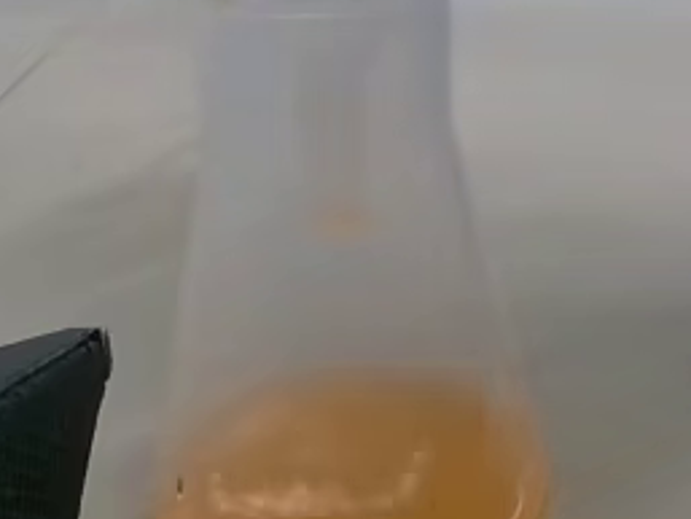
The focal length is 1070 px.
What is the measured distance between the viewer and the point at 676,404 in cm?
26.7

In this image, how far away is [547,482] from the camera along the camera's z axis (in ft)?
0.781

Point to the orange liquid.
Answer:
(350, 512)

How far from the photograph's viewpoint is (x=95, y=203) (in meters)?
0.424

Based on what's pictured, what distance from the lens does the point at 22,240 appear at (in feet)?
1.296

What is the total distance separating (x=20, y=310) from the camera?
342mm

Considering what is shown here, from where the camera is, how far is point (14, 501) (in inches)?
3.01

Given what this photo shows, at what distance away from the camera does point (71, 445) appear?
0.090 metres
